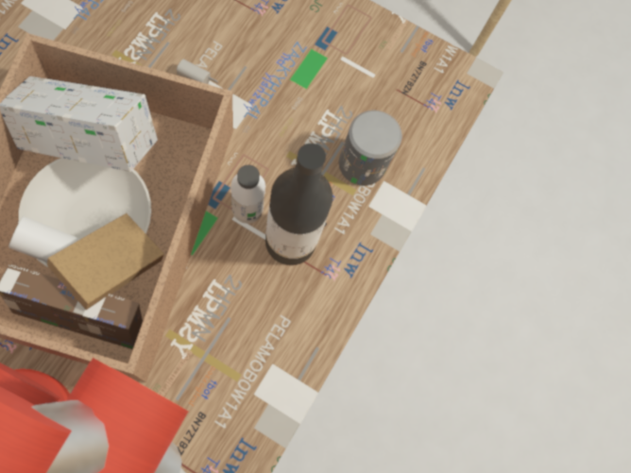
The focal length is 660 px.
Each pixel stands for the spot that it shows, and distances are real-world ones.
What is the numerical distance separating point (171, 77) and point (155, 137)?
0.085m

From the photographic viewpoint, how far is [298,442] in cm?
154.5

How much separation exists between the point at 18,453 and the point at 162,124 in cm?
63.4

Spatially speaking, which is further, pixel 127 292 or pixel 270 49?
pixel 270 49

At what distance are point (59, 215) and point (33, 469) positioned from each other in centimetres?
53.1

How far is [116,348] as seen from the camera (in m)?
0.894

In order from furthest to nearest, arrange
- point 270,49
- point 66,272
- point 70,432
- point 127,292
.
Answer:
1. point 270,49
2. point 127,292
3. point 66,272
4. point 70,432

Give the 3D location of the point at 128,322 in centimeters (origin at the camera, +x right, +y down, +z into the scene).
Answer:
(-23.7, 10.9, 82.0)

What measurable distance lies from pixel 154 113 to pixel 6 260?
1.015ft

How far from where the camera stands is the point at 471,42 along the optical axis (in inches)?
76.08

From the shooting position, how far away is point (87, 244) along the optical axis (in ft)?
2.759

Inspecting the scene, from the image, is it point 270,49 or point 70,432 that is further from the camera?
point 270,49

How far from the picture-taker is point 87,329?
85.9cm

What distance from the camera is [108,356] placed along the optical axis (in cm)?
88.9

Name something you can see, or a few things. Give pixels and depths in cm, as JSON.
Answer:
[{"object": "box", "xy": [67, 310], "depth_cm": 81.5}, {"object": "bottle", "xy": [298, 208], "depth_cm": 76.2}, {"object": "can", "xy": [369, 147], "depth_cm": 90.9}, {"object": "cylinder", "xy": [39, 239], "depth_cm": 84.1}]

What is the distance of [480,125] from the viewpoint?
185.3cm

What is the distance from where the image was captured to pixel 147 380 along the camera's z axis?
88.9 cm

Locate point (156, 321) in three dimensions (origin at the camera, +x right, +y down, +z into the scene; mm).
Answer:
(-203, 109, 828)
